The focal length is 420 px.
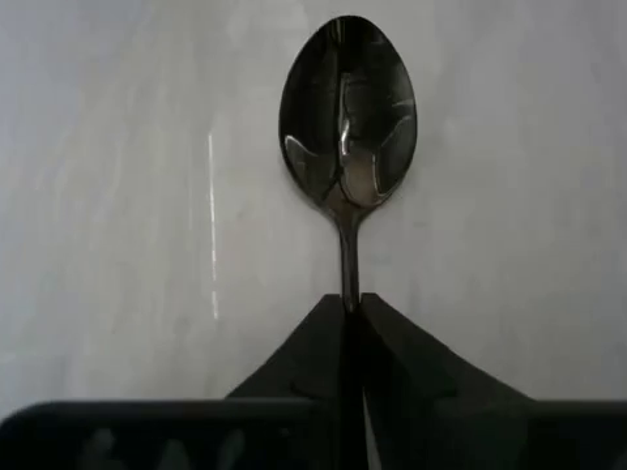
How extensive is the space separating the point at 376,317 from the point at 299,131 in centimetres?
5.4

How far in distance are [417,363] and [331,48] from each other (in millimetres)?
84

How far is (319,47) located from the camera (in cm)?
11.3

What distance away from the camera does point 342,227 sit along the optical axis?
0.365 ft

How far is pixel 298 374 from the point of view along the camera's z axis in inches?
2.56

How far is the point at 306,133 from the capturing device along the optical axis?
11.3cm

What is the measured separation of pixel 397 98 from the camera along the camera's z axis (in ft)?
0.370

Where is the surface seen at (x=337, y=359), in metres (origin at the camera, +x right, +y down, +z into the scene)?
(0.004, 0.021, 0.071)

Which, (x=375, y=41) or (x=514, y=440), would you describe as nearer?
(x=514, y=440)

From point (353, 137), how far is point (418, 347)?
5.9 cm

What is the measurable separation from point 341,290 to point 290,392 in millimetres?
55

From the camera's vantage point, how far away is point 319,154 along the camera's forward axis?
112 mm

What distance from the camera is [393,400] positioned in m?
0.071

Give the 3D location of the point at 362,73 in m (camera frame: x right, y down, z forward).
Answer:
(0.013, -0.043, 0.113)

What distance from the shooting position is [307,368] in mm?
66

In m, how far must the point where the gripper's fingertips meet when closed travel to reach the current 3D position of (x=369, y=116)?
0.052

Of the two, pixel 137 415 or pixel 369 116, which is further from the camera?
pixel 369 116

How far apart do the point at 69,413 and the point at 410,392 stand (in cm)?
4.5

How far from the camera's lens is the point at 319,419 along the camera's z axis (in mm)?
35

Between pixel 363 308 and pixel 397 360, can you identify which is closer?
pixel 397 360

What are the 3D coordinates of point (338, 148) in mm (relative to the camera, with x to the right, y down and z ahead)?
(7, -23, 111)

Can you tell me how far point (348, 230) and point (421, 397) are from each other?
58 mm

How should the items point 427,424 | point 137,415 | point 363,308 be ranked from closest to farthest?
point 137,415 < point 427,424 < point 363,308

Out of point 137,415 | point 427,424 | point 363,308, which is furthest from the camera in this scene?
point 363,308

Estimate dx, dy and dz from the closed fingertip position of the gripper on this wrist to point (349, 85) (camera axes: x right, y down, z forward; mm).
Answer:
(0, -60, 3)
